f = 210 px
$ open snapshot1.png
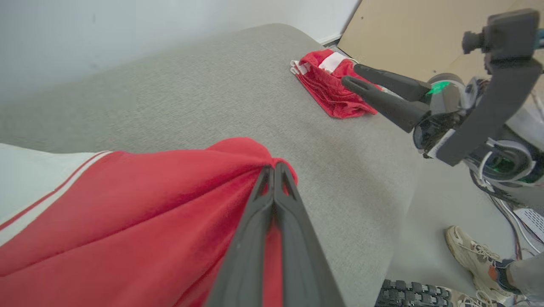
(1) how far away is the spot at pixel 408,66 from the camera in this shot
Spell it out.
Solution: fifty inches
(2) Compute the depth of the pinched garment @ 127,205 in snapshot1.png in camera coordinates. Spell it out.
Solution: six inches
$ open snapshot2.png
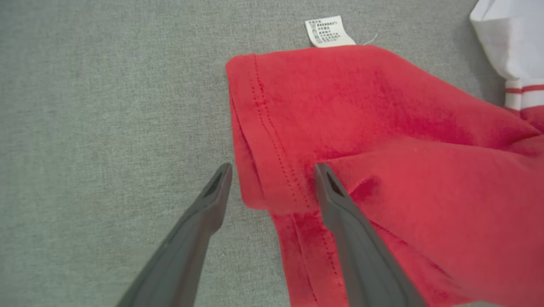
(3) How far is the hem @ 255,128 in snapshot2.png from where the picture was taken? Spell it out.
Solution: five inches
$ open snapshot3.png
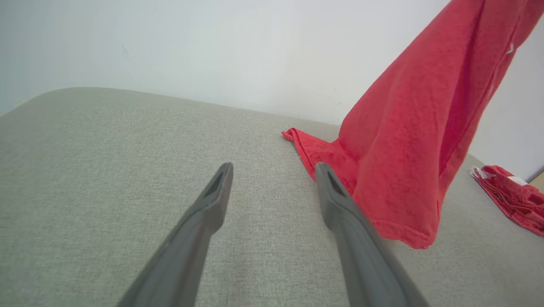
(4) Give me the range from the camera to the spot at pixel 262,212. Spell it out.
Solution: nine inches
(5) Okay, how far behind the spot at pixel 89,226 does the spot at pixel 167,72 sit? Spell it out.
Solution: thirteen inches
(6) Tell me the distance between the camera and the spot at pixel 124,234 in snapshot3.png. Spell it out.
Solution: seven inches
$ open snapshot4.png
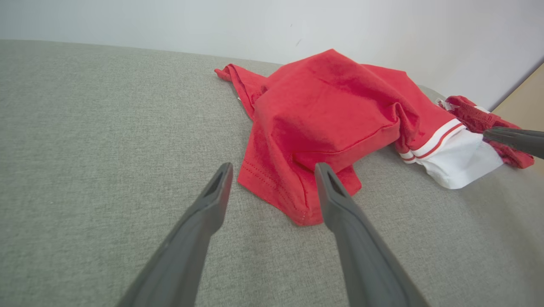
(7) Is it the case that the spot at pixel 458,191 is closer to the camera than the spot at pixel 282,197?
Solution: nope
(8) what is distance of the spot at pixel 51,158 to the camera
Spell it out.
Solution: six inches
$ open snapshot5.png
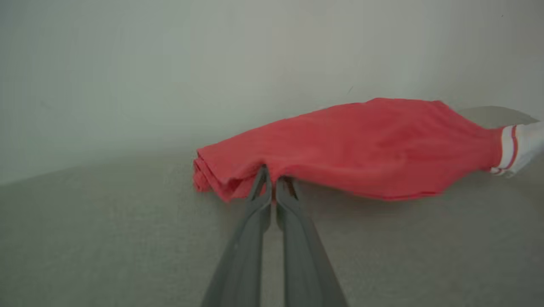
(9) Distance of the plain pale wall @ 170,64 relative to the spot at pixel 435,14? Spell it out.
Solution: twenty-one inches
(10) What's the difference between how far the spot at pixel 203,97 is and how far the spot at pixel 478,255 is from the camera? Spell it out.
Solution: nine inches
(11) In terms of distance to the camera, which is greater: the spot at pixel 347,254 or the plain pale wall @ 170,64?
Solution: the plain pale wall @ 170,64
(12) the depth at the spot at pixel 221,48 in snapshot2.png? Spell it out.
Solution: five inches
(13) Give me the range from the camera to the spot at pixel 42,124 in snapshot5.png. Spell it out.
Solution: thirteen inches
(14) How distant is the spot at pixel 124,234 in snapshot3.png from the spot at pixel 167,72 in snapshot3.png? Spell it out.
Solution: seventeen inches
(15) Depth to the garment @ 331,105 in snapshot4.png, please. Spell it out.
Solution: seven inches
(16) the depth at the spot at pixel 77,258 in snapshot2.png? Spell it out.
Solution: four inches
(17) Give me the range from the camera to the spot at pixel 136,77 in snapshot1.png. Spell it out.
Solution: eleven inches
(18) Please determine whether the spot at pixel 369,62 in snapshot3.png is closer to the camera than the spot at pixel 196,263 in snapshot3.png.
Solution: nope
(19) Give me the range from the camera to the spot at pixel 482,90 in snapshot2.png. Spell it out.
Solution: five inches
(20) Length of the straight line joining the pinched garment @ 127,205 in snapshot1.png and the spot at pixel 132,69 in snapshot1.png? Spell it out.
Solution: nine inches
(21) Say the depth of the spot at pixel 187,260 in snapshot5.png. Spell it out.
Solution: six inches
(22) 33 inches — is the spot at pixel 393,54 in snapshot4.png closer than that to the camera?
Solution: yep
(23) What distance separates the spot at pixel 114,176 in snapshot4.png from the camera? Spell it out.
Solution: six inches
